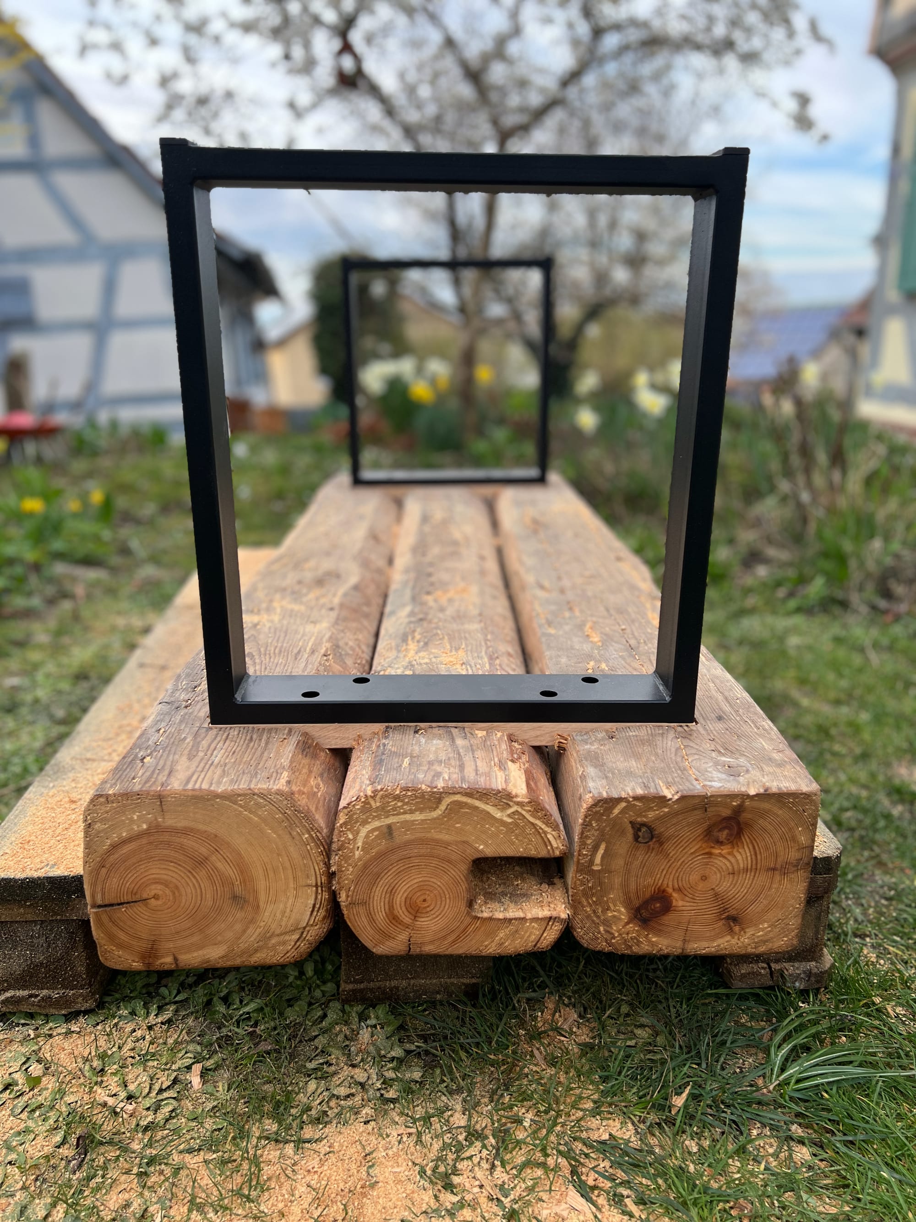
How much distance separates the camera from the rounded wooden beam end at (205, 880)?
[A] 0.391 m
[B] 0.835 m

B

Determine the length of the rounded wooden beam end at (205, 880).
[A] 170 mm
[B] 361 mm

A

